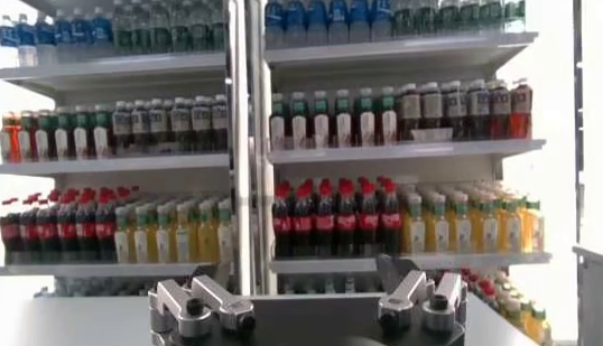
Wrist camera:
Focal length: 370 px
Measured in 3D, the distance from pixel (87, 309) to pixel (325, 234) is 72 centimetres.
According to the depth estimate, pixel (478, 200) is 117 centimetres from the camera.
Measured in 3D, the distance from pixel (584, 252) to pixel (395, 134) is 60 centimetres.
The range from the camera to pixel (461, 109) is 120 centimetres.
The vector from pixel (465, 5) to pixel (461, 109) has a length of 34 centimetres.
